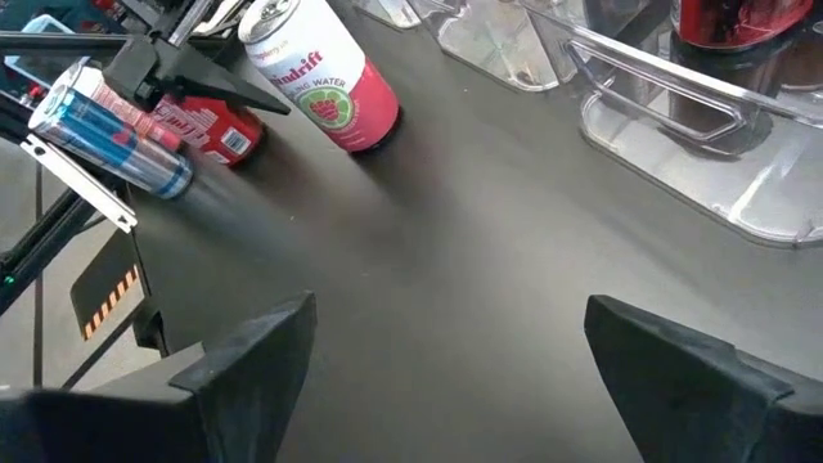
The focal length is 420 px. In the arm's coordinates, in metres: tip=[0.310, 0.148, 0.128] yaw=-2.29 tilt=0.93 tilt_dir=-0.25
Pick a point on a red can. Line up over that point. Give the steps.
Red can: at (733, 25)
Going straight down, the gripper lands at: (566, 366)
Gap right in the picture ≈ 0.115 m
Gap up in the picture ≈ 0.165 m
Picture right, in the arm's axes = (cos(yaw), sin(yaw)) = (cos(-2.29), sin(-2.29)) = (-0.659, -0.752)
Picture up, in the arm's axes = (-sin(yaw), cos(yaw)) = (0.752, -0.659)
Move = gap right * picture right + gap up * picture up = 0.115 * (-0.659, -0.752) + 0.165 * (0.752, -0.659) = (0.048, -0.195) m
Goal = tip + move = (0.310, 0.148) + (0.048, -0.195) = (0.358, -0.047) m
Length of the move = sqrt(0.048^2 + (-0.195)^2) = 0.201 m
Lined up already (within 0.02 m)? 0.201 >= 0.02, so no
